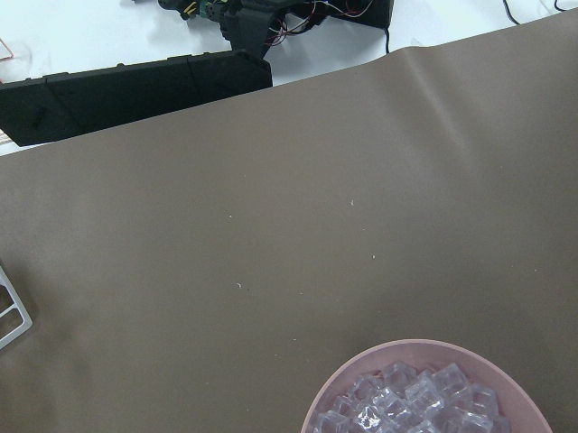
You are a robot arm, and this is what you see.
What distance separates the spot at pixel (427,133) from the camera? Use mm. Approximately 542 mm.
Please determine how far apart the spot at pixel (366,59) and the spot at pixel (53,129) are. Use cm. The distance is about 51.3 cm.
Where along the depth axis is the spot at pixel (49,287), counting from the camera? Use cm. I'd say 47.6 cm.
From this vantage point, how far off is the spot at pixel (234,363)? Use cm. The spot at pixel (234,363) sits about 43.5 cm away.
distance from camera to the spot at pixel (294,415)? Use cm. I'd say 41.2 cm.
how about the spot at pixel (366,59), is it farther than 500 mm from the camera Yes.
